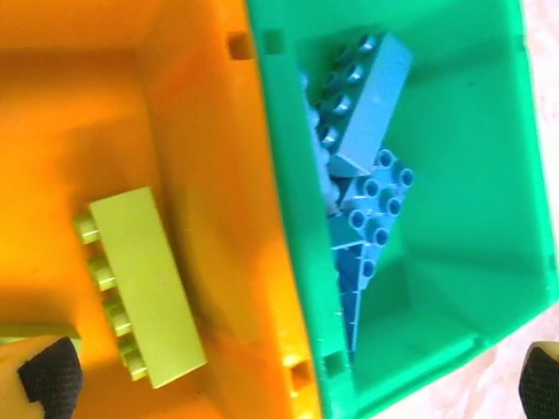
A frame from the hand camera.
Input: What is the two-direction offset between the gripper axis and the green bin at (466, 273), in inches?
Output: Move 3.1 in to the right and 2.1 in down.
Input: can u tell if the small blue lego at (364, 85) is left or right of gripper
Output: Right.
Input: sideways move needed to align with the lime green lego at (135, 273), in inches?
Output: Maybe 2.0 in to the left.
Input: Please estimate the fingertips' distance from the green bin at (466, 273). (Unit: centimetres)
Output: 14.3 cm from the fingertips.
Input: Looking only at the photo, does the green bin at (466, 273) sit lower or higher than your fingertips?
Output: The green bin at (466, 273) is higher in the photo.
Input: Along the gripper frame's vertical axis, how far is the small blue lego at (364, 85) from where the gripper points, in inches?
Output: It's 1.2 in up in the gripper's frame.
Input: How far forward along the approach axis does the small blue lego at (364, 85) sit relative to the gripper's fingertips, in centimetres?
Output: Approximately 12.4 cm.
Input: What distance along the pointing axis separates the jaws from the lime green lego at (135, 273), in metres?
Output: 0.048 m along the approach axis.
